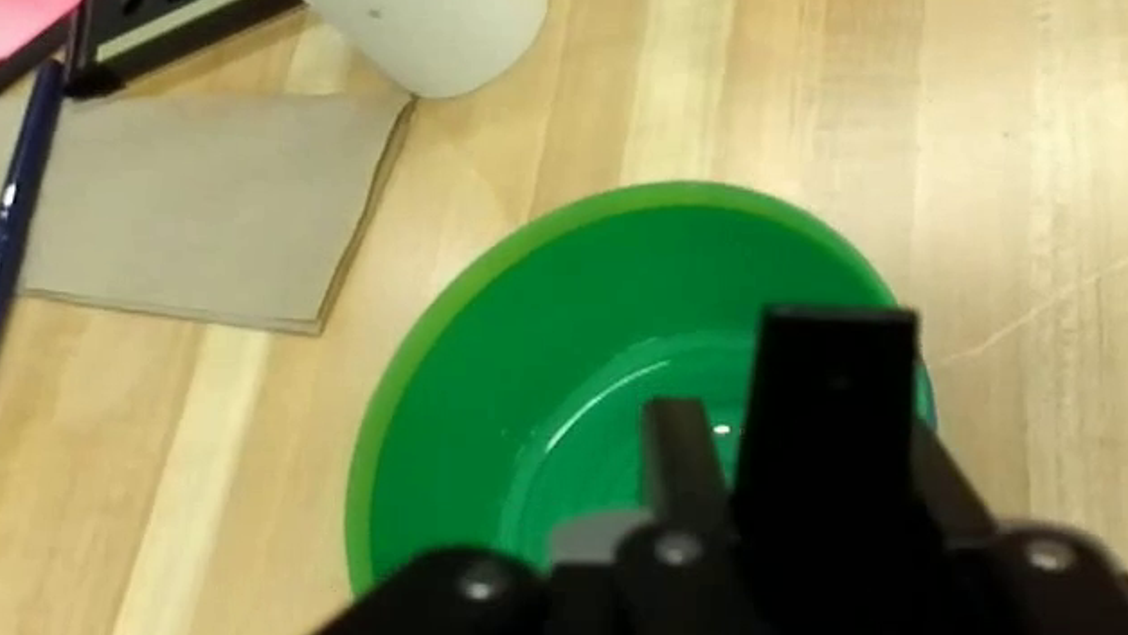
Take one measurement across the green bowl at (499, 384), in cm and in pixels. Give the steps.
True size ≈ 11.9 cm
Edge pixels: (346, 543), (814, 216)
Size in the image = √((814 - 346)² + (543 - 216)²) = 571 px
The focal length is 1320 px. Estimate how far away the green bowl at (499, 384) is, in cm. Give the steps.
Depth = focal length · true size / size in the image = 1320 · 11.9 / 571 = 27.5 cm
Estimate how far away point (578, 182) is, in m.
0.372
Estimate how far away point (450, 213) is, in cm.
38.9
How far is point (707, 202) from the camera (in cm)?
27.4
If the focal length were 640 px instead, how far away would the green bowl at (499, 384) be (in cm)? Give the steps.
Depth = focal length · true size / size in the image = 640 · 11.9 / 571 = 13.3 cm
